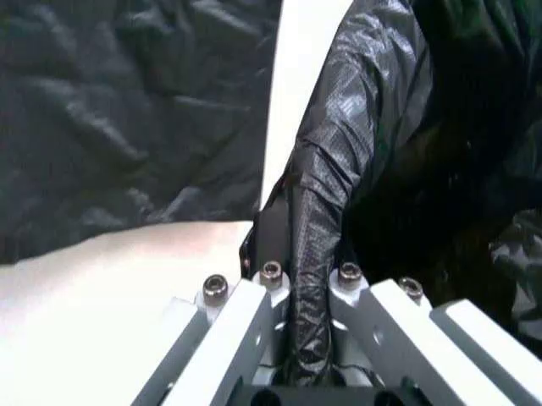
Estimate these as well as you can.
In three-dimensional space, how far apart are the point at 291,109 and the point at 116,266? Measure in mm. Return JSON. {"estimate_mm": 342}
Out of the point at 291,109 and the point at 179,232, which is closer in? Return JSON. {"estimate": "point at 179,232"}
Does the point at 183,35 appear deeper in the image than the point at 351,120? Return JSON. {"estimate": true}
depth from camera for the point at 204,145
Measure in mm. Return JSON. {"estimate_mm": 368}
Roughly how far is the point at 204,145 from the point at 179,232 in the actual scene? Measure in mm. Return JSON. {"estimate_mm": 103}
